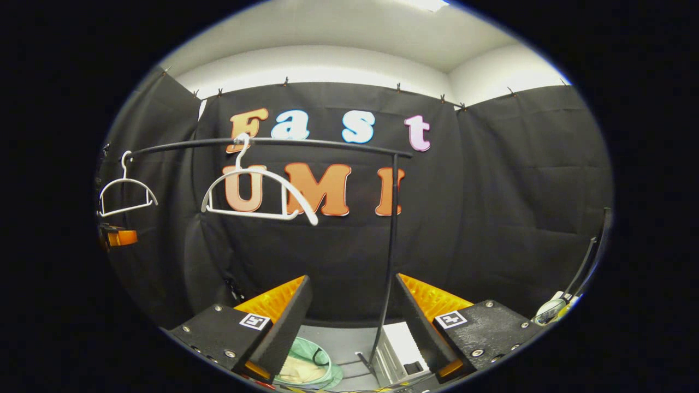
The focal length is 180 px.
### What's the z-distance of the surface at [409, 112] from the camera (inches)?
That's 43.0 inches.

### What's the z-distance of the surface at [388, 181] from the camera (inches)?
That's 43.5 inches.

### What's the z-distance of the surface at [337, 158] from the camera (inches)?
That's 41.2 inches.

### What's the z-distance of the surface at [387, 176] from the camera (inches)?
That's 43.4 inches.

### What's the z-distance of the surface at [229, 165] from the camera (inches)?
That's 37.7 inches.

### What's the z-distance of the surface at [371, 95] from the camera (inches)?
That's 41.5 inches.

